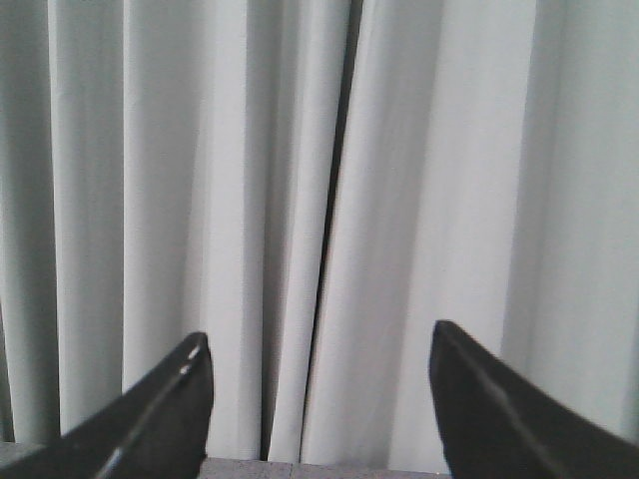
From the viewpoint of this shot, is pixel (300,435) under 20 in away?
No.
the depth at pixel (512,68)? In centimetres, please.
Approx. 57.2 cm.
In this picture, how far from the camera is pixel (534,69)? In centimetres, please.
Approx. 56.6 cm.
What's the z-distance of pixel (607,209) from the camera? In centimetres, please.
Approx. 61.0 cm.
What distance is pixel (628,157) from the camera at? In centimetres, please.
Approx. 59.3 cm.
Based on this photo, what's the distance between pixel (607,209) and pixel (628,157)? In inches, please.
Approx. 2.6 in.
